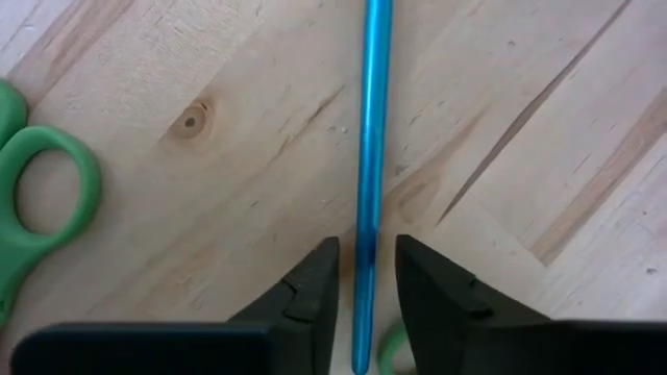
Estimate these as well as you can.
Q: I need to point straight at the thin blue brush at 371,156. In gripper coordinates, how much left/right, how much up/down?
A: Move 0.001 m right and 0.029 m up.
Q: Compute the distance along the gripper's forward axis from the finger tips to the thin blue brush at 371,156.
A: Close to 0.009 m.
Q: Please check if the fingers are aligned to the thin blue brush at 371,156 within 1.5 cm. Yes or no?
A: No.
